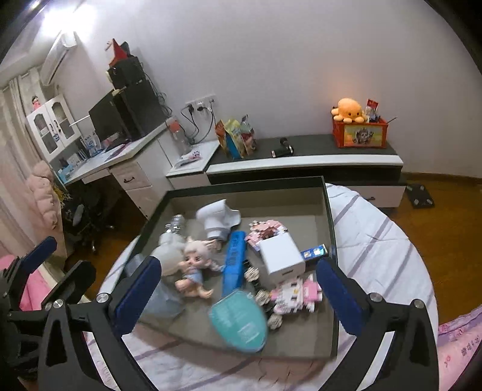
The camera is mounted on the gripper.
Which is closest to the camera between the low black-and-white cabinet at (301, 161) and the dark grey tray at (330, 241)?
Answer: The dark grey tray.
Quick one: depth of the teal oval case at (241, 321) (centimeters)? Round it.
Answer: About 16 centimeters.
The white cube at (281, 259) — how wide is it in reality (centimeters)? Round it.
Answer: About 4 centimeters.
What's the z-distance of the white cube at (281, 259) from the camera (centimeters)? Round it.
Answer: About 18 centimeters.
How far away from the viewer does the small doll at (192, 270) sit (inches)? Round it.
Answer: About 9 inches.
